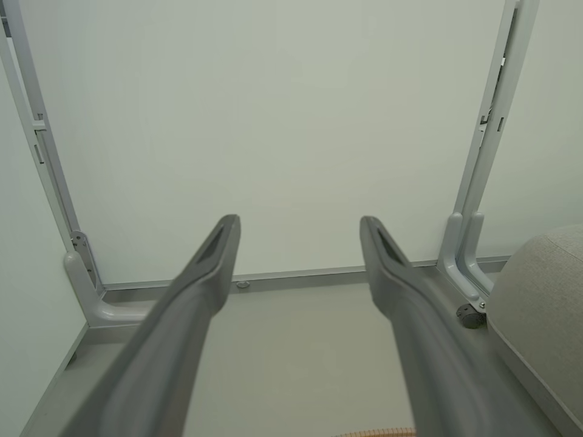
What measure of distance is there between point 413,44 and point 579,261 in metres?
0.486

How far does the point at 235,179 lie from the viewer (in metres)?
0.655

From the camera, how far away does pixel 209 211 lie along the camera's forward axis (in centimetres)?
68.0

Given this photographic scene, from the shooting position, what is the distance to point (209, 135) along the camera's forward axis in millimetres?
604

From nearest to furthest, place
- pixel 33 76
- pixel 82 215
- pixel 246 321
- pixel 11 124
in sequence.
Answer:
pixel 11 124 → pixel 33 76 → pixel 82 215 → pixel 246 321

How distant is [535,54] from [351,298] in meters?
0.714

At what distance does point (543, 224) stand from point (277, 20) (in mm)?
908

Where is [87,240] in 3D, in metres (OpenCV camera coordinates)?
(-0.459, 0.049, 0.660)

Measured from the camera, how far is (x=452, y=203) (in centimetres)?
77.7

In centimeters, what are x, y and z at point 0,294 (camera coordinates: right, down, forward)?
(-40.8, 10.7, 40.1)

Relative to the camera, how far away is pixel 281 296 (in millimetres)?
816

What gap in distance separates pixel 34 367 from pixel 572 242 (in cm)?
91.1

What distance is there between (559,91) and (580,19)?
0.151 meters

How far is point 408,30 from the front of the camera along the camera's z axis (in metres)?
0.567

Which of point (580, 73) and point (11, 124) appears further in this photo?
point (580, 73)

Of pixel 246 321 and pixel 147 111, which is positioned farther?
pixel 246 321

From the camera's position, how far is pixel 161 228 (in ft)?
2.232

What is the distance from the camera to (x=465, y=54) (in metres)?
0.605

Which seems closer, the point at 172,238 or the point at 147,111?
the point at 147,111

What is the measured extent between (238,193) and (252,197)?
33 mm

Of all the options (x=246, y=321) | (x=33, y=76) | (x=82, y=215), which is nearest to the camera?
(x=33, y=76)

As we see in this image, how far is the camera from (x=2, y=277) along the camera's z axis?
40.7 centimetres

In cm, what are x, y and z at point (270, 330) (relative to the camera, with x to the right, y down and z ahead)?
(-5.0, 26.7, 71.3)
